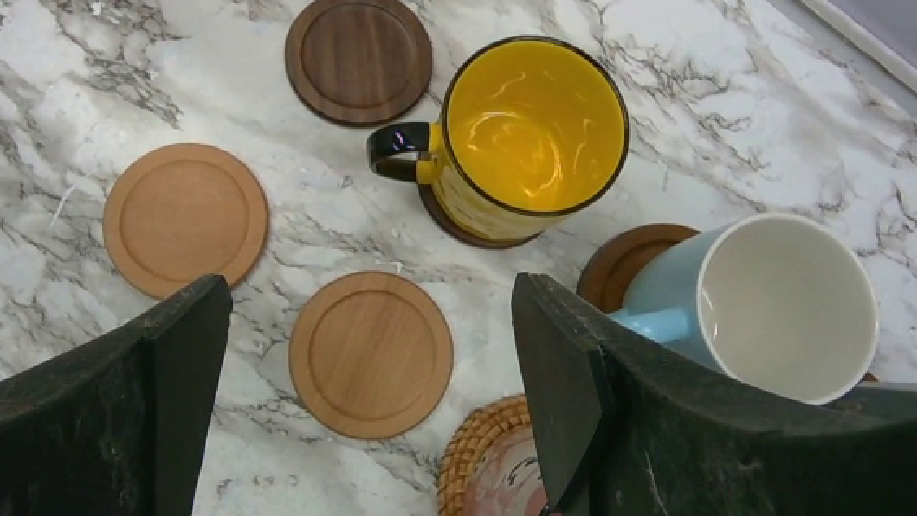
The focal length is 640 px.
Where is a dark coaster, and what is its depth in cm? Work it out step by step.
Position in the image: (358, 49)
Edge pixels: (285, 56), (431, 56)
Apparent span = 431 - 285 = 146 px
Real span ≈ 8.9 cm
Distance from the camera = focal length · real span / apparent span = 640 · 8.9 / 146 = 39.0 cm
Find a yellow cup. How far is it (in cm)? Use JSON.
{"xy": [524, 147], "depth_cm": 37.5}
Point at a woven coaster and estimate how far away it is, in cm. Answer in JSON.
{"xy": [491, 422], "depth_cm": 34.9}
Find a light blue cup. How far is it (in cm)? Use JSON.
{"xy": [763, 300], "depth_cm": 32.6}
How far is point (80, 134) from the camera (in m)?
0.367
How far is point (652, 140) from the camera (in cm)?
40.3
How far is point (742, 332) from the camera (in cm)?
34.1
